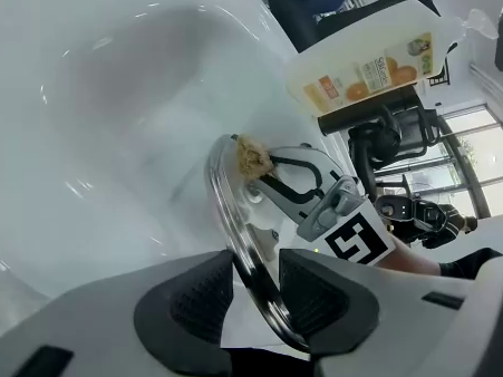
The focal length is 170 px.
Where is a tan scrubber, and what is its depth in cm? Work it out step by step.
Location: (255, 163)
Edge pixels: (243, 134), (259, 176)
Size in pixels = sqrt((259 - 243)^2 + (176 - 134)^2) = 45 px
True size: about 5.5 cm
Depth = focal length * true size / size in pixels = 170 * 5.5 / 45 = 20.8 cm
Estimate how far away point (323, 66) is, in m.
0.19
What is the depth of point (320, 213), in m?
0.20
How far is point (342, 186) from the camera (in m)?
0.18
